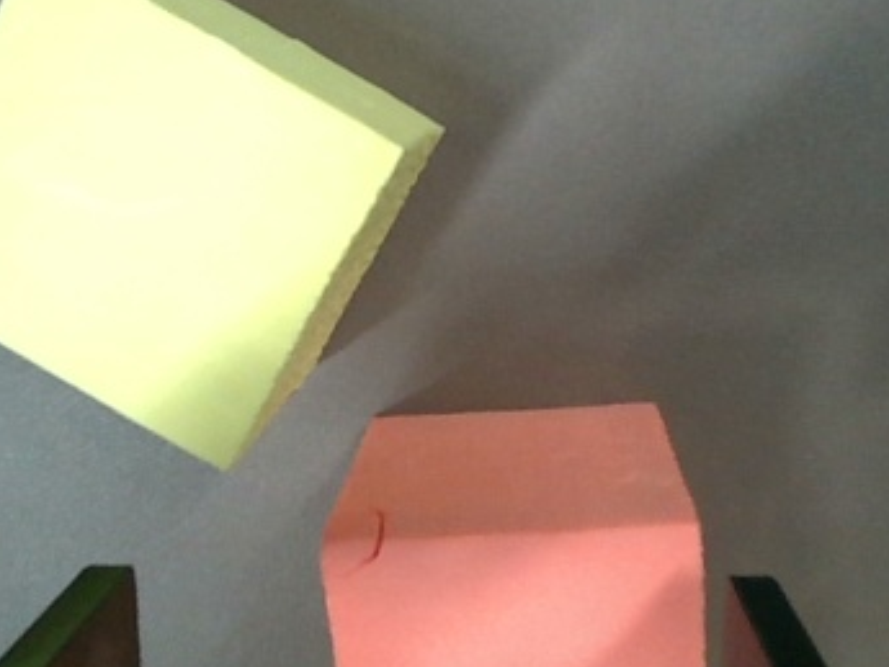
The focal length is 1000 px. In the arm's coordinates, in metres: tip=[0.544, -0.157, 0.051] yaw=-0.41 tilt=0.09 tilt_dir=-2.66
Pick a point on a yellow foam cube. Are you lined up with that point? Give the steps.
Yellow foam cube: at (163, 189)
Going straight down, the gripper lands at: (434, 620)
Error right in the image ≈ -0.039 m
Error up in the image ≈ 0.074 m
Image right, in the arm's axes = (cos(yaw), sin(yaw)) = (cos(-0.41), sin(-0.41)) = (0.917, -0.399)
Image up, in the arm's axes = (-sin(yaw), cos(yaw)) = (0.399, 0.917)
Move = error right · image right + error up · image up = -0.039 · (0.917, -0.399) + 0.074 · (0.399, 0.917) = (-0.006, 0.083) m
New position = tip + move = (0.544, -0.157) + (-0.006, 0.083) = (0.538, -0.074) m
Length of the move = √((-0.006)² + 0.083²) = 0.083 m
Lined up (within 0.02 m)? 0.083 ≥ 0.02, so no
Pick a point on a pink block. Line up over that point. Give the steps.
Pink block: at (514, 567)
Going straight down, the gripper lands at: (434, 620)
Error right in the image ≈ 0.013 m
Error up in the image ≈ 0.010 m
Image right, in the arm's axes = (cos(yaw), sin(yaw)) = (cos(-0.41), sin(-0.41)) = (0.917, -0.399)
Image up, in the arm's axes = (-sin(yaw), cos(yaw)) = (0.399, 0.917)
Move = error right · image right + error up · image up = 0.013 · (0.917, -0.399) + 0.010 · (0.399, 0.917) = (0.016, 0.004) m
New position = tip + move = (0.544, -0.157) + (0.016, 0.004) = (0.560, -0.153) m
Length of the move = √(0.016² + 0.004²) = 0.016 m
Lined up to begin with (within 0.02 m)? 0.016 < 0.02, so yes
